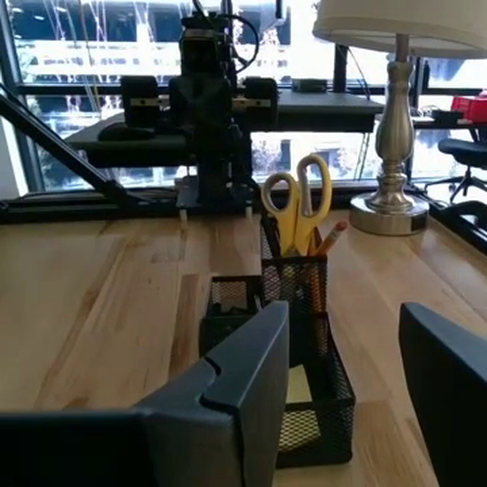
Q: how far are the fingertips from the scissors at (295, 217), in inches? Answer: 11.9
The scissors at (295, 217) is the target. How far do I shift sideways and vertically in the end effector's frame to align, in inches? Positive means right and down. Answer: -1.0, 2.5
